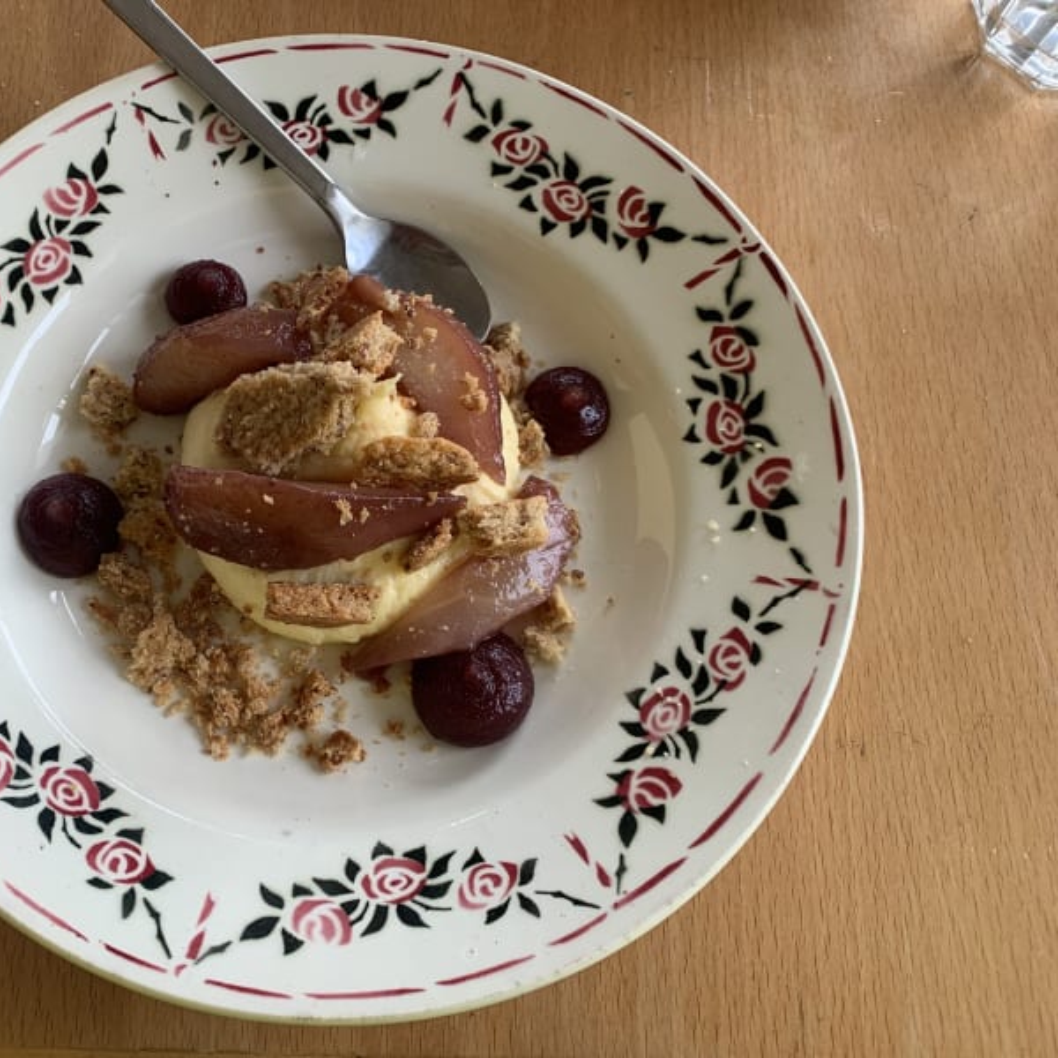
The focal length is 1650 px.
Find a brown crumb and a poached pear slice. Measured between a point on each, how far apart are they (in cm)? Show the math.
Brown crumb: pixel (290, 413), depth ~ 36.5 cm
Poached pear slice: pixel (291, 519), depth ~ 36.3 cm
Difference across the image ~ 2.3 cm
Depth difference = 36.5 - 36.3 = 0.2 cm
Total distance = sqrt(difference across the image**2 + depth difference**2) = sqrt(2.3**2 + 0.2**2) = 2.3 cm
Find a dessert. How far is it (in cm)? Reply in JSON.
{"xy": [335, 512], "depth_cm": 36.1}
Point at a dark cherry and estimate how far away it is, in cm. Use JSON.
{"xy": [473, 692], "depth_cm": 36.6}
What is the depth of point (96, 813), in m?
0.355
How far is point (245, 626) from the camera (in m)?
0.387
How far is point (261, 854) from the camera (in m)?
0.353
